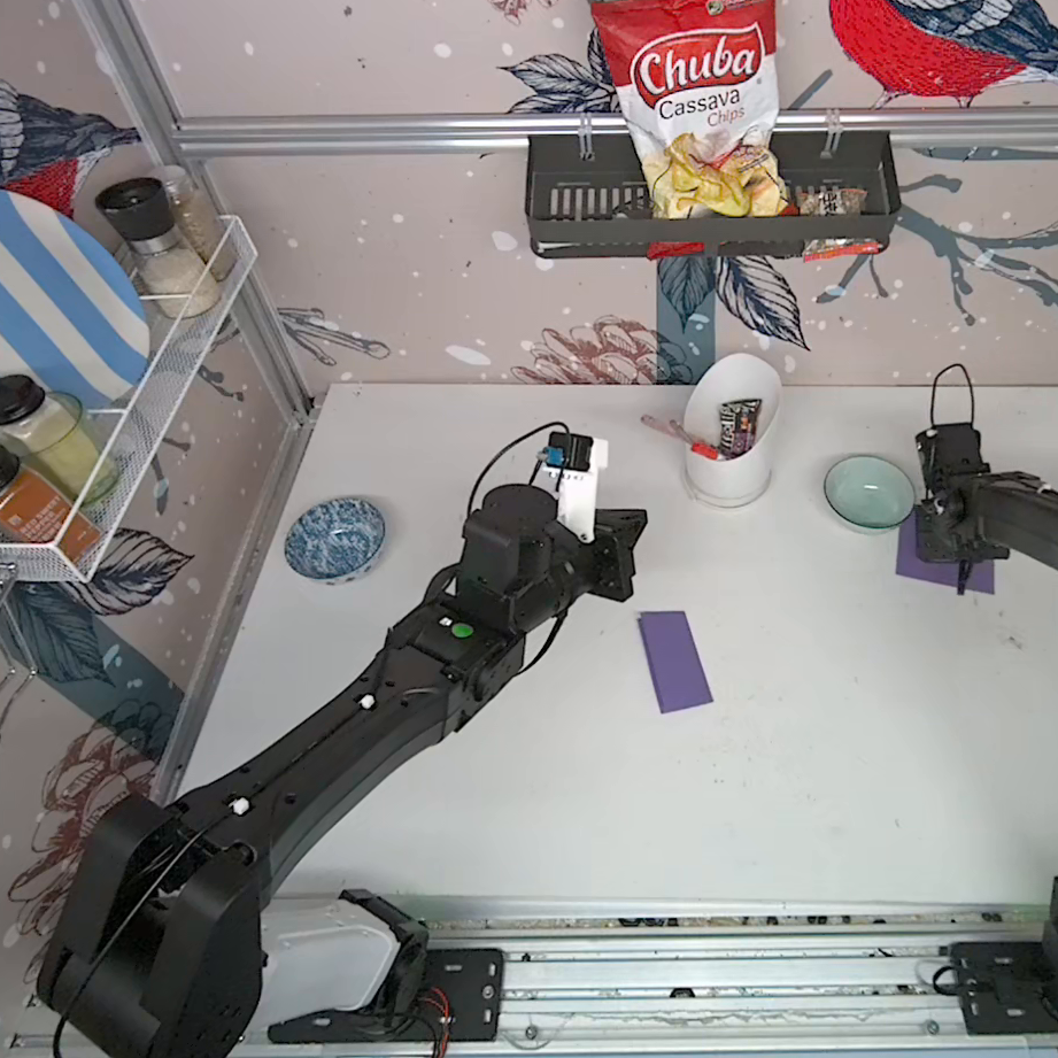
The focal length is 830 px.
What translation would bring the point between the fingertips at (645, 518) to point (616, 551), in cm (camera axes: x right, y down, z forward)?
-2.3, 2.1, -10.7
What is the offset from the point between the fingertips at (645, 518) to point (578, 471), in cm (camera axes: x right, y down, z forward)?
-5.5, -4.7, -10.4
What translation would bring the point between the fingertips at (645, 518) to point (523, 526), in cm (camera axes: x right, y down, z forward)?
-8.7, -0.8, -20.1
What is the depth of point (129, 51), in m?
0.860
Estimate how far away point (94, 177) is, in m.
0.854
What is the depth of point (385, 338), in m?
1.222
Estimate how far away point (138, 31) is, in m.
0.867
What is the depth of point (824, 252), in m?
0.911
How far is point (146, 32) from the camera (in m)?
0.877
